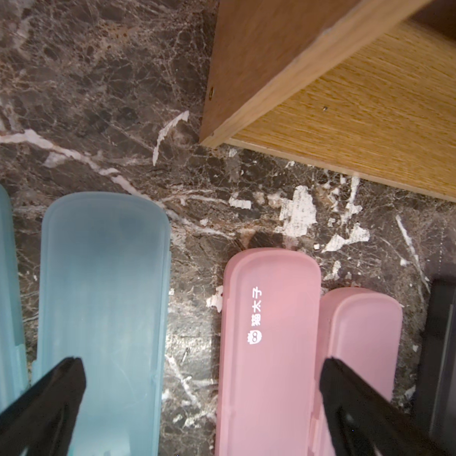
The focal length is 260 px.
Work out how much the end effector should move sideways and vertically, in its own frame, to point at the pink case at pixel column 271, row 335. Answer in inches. 2.0 inches to the right, then 2.4 inches down
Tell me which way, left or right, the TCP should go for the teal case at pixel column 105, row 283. left
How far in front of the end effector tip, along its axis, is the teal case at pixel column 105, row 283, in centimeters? 6.3 centimeters
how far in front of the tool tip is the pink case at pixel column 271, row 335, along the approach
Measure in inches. 2.8 inches
